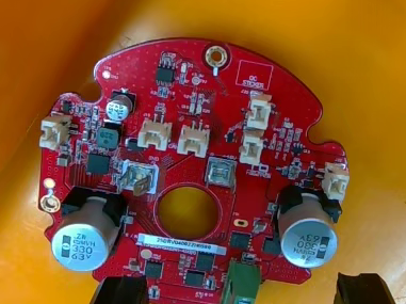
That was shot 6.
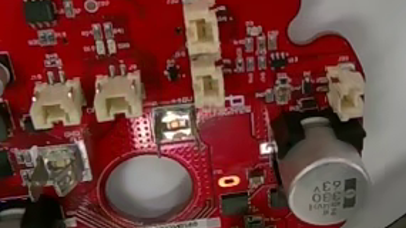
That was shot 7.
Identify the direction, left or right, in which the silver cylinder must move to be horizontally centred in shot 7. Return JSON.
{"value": "left"}

